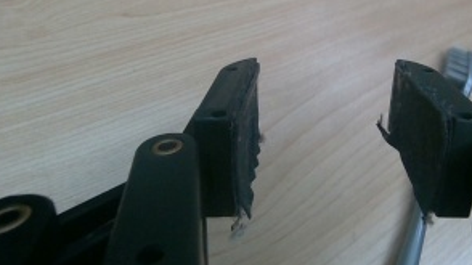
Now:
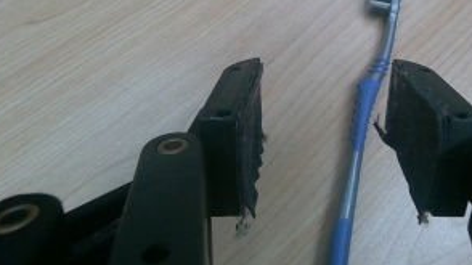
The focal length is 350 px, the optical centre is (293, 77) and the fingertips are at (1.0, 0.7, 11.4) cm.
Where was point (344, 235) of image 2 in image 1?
out of view
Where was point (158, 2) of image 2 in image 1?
[247, 26]
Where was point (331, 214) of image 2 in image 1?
out of view
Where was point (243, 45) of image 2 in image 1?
[320, 83]
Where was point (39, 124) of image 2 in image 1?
[107, 107]
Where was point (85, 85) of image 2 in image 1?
[162, 82]
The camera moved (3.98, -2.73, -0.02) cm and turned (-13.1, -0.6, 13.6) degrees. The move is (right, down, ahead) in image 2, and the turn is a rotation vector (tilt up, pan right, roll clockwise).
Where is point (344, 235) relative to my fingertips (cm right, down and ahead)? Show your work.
In image 1: out of view, so can't triangulate
Depth ≈ 15.5 cm
Right of the camera = (x - centre x) * depth / focal length = (344 - 293) * 15.5 / 350 = 2.3 cm
Down from the camera = (y - centre y) * depth / focal length = (235 - 77) * 15.5 / 350 = 7.0 cm
Offset = (right, down, depth) - fingertips = (2.3, 7.0, 15.5) - (1.0, 0.7, 11.4) = (1.3, 6.3, 4.1) cm
Between the fingers? no
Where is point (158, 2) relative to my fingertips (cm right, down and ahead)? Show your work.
In image 1: (247, 26)
Lens distortion: small
Without the rotation = (247, 26) rotated by (13.1, 0.6, -13.6) degrees = (227, -46)
Shift in x = 227 - 158 = 69 px
Pixels from centre = 227 - 293 = -66 px
Depth = (focal length * move right - pixels from centre * move ahead) / shift = (350 * 3.98 - (-66) * (-0.02)) / 69 = (1393 - 1.32) / 69 = 1391.68 / 69 = 20.2 cm
Right of the camera = (x - centre x) * depth / focal length = (158 - 293) * 20.2 / 350 = -7.8 cm
Down from the camera = (y - centre y) * depth / focal length = (2 - 77) * 20.2 / 350 = -4.3 cm
Offset = (right, down, depth) - fingertips = (-7.8, -4.3, 20.2) - (1.0, 0.7, 11.4) = (-8.8, -5.0, 8.8) cm
Between the fingers? no
